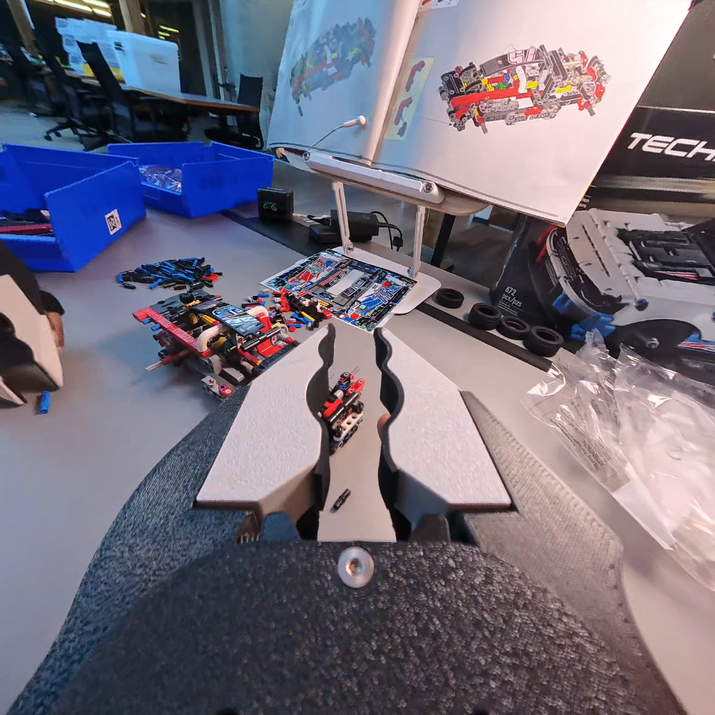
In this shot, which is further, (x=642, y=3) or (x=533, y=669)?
(x=642, y=3)

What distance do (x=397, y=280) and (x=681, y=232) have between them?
12.71 inches

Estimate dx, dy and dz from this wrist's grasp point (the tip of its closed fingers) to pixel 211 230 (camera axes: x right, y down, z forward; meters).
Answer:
(-0.295, -0.241, 0.452)

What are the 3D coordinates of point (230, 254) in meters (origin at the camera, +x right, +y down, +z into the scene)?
(-0.225, -0.182, 0.530)

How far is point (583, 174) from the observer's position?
301 mm

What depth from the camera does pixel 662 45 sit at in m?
0.27

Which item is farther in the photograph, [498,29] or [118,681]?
[498,29]

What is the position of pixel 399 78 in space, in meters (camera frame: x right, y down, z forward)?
(0.050, -0.334, 0.359)

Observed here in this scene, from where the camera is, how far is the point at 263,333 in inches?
10.45

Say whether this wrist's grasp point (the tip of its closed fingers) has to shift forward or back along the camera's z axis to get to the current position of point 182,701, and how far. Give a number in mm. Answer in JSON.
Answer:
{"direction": "back", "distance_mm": 115}

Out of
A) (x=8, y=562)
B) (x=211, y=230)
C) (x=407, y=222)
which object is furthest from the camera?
(x=407, y=222)

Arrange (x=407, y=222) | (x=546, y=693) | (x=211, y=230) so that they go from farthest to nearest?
1. (x=407, y=222)
2. (x=211, y=230)
3. (x=546, y=693)

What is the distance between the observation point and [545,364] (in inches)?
15.37

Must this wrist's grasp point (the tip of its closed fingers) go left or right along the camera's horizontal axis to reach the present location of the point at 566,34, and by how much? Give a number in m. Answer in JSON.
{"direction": "right", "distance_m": 0.201}

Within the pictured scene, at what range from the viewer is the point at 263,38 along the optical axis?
4.29 meters

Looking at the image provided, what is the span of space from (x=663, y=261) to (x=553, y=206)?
0.13 meters

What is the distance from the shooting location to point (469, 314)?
0.45 metres

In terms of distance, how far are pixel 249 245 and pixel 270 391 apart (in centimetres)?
55.5

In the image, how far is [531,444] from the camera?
28.7 cm

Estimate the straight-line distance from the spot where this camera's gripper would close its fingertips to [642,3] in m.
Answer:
0.41

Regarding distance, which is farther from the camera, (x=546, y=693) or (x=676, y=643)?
(x=676, y=643)

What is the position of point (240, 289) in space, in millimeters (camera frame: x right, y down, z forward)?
(-174, -101, 444)

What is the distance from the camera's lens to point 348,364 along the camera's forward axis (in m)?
0.34

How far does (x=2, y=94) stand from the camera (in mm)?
4265

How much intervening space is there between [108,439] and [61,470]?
0.03 m

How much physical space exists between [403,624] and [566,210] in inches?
15.28
